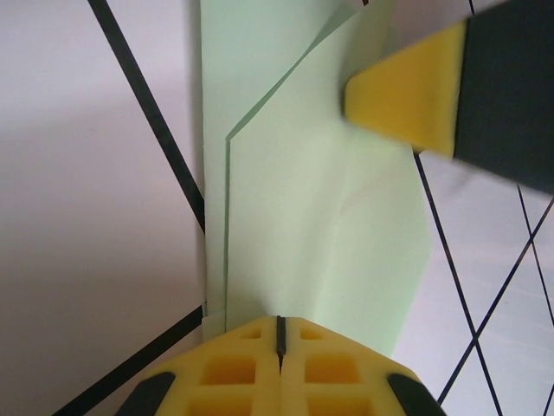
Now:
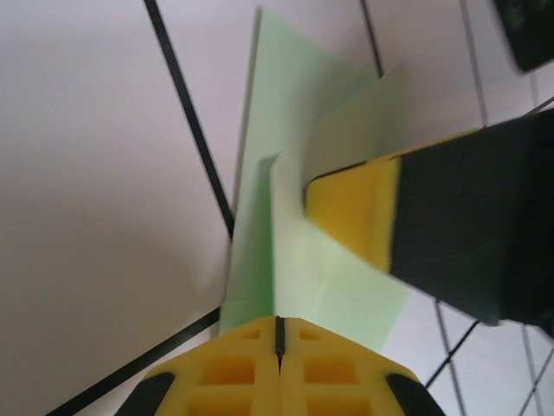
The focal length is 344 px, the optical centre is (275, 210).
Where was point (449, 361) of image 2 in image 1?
[476, 343]
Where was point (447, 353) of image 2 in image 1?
[473, 334]
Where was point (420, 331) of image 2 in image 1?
[441, 313]
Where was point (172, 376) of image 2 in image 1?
on the gripper
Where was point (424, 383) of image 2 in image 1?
[451, 371]
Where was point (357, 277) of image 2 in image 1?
[364, 259]
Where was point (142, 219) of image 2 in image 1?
[76, 208]
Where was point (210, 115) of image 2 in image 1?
[160, 68]
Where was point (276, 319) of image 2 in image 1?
on the gripper
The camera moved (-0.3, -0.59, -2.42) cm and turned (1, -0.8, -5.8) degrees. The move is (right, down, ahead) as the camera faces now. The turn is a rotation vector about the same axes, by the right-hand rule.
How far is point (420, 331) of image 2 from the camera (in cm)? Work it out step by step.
Same point in image 1: (441, 313)
Lens distortion: small
Corrected for the turn = (441, 313) rotated by (-1, 0.8, 5.8) degrees = (436, 337)
Disparity in x = 436 - 420 = 16 px
Pixels from centre = 436 - 275 = 161 px
Depth = (focal length * move right - pixels from centre * move ahead) / disparity = (344 * (-0.3) - 161 * (-2.42)) / 16 = (-103.2 - (-389.62)) / 16 = 286.42 / 16 = 17.9 cm
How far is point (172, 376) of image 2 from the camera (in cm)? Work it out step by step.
Same point in image 1: it moves with the camera, so can't triangulate
Estimated depth ≈ 6.3 cm
